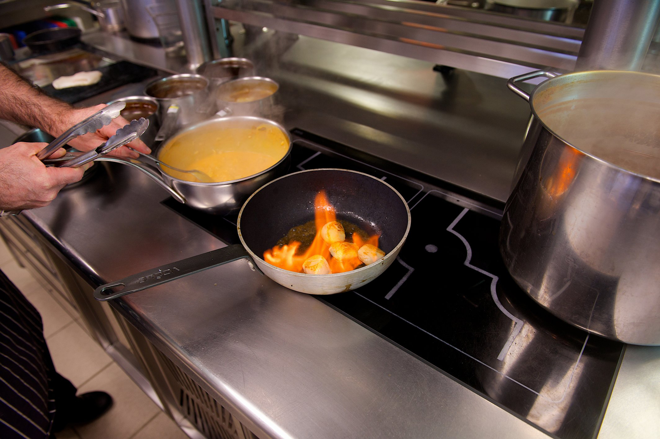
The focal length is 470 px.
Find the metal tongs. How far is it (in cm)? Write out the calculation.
Position in the image: (104, 148)
Edge pixels: (45, 164), (148, 124)
Size in the image = √((148 - 45)² + (164 - 124)²) = 110 px
True size ≈ 16.0 cm
Depth = focal length × true size / size in the image = 470 × 16.0 / 110 = 68.4 cm
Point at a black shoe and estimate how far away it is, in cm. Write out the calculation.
Position in the image: (89, 407)
Edge pixels: (66, 419), (111, 396)
Size in the image = √((111 - 66)² + (419 - 396)²) = 51 px
True size ≈ 14.2 cm
Depth = focal length × true size / size in the image = 470 × 14.2 / 51 = 130.9 cm
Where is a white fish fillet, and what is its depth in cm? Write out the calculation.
Position in the image: (78, 80)
Edge pixels: (53, 84), (102, 74)
Size in the image = √((102 - 53)² + (84 - 74)²) = 50 px
True size ≈ 13.5 cm
Depth = focal length × true size / size in the image = 470 × 13.5 / 50 = 126.9 cm
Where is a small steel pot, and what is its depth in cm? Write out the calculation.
Position in the image: (218, 190)
Edge pixels: (99, 160), (287, 166)
Size in the image = √((287 - 99)² + (166 - 160)²) = 188 px
True size ≈ 31.8 cm
Depth = focal length × true size / size in the image = 470 × 31.8 / 188 = 79.5 cm
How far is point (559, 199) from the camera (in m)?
0.560
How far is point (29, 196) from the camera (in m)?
0.733
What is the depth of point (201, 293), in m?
0.719
